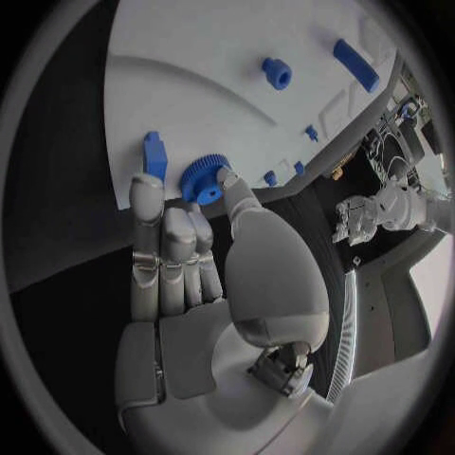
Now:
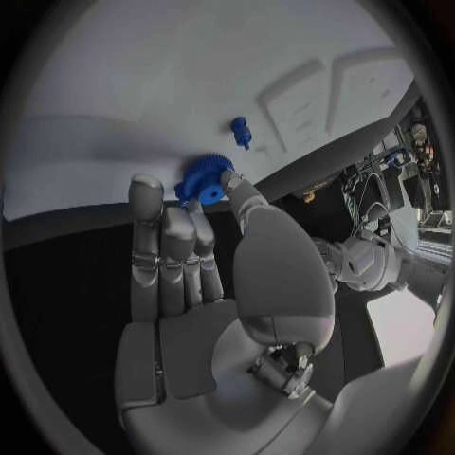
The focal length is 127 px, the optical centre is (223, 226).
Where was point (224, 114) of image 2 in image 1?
[305, 125]
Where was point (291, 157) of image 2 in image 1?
[328, 140]
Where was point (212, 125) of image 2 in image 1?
[299, 131]
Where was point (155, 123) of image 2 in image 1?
[281, 131]
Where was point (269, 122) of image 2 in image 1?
[320, 124]
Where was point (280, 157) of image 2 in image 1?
[321, 142]
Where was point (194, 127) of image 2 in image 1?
[293, 133]
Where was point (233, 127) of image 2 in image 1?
[308, 131]
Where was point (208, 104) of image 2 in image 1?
[302, 121]
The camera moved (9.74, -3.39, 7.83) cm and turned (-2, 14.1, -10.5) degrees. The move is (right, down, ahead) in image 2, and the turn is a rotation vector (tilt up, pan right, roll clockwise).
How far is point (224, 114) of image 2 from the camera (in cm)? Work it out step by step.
In image 1: (305, 125)
Lens distortion: too large to triangulate
Depth by eye ≈ 7.8 cm
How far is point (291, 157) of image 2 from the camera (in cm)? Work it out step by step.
In image 1: (328, 140)
Lens distortion: too large to triangulate
Depth by eye ≈ 18.2 cm
